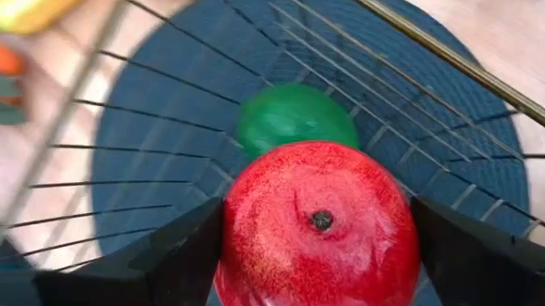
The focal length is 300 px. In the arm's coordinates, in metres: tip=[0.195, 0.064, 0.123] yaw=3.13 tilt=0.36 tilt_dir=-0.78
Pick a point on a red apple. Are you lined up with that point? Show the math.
Red apple: pixel (318, 234)
Spot straight below the gripper: (315, 207)
Error right in the image ≈ 0.005 m
Error up in the image ≈ -0.002 m
Image right, in the arm's axes = (cos(yaw), sin(yaw)) = (cos(3.13), sin(3.13)) = (-1.000, 0.012)
Image up, in the arm's axes = (-sin(yaw), cos(yaw)) = (-0.012, -1.000)
Move = error right × image right + error up × image up = 0.005 × (-1.000, 0.012) + (-0.002) × (-0.012, -1.000) = (-0.005, 0.002) m
Target = tip + move = (0.195, 0.064) + (-0.005, 0.002) = (0.190, 0.066) m
Distance to move = √((-0.005)² + 0.002²) = 0.005 m
Lined up (within 0.02 m)? 0.005 < 0.02, so yes
